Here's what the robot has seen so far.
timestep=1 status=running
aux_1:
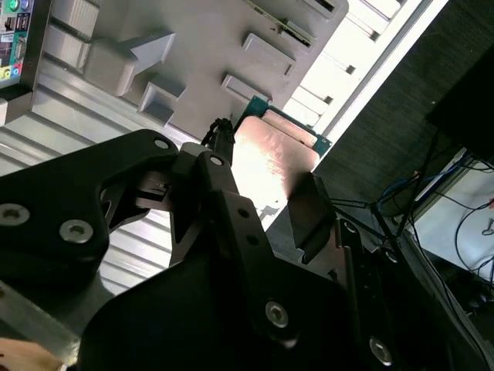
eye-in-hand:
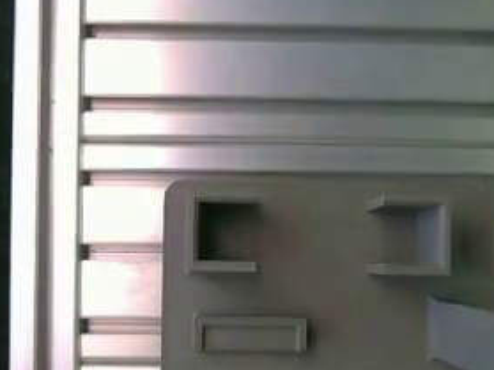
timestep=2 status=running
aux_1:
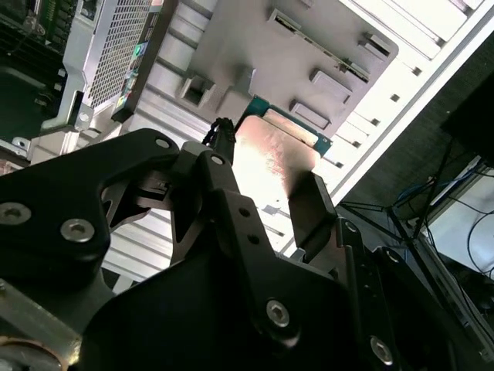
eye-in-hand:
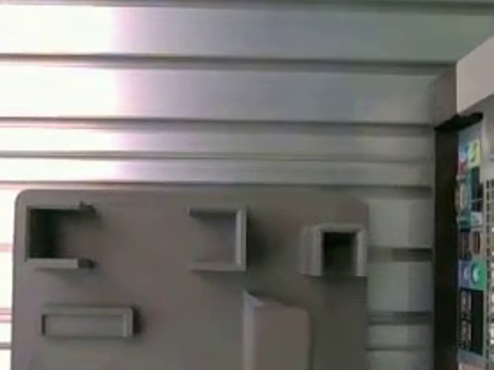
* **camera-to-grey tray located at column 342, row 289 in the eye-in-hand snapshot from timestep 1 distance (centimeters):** 36.9
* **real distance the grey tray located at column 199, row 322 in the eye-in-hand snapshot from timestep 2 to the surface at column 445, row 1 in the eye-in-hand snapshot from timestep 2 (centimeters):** 25.7
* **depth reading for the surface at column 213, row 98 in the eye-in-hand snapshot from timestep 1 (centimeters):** 38.4
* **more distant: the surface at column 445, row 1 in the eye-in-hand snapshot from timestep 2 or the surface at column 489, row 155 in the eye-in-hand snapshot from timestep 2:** surface at column 445, row 1 in the eye-in-hand snapshot from timestep 2
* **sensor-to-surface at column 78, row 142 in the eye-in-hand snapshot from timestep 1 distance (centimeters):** 37.8
